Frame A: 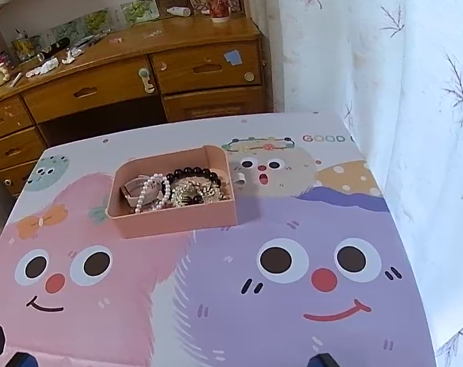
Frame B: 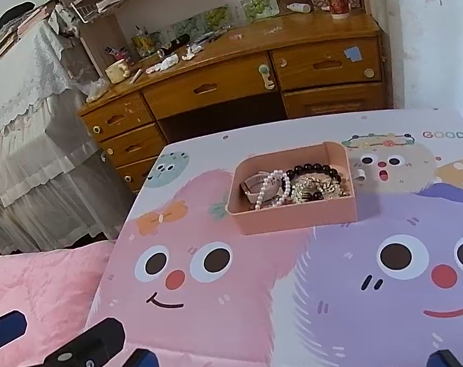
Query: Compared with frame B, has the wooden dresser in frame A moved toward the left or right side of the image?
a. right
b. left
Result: b.
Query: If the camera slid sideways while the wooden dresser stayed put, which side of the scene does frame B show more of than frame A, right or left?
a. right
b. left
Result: b.
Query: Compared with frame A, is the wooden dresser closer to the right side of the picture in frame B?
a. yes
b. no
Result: a.
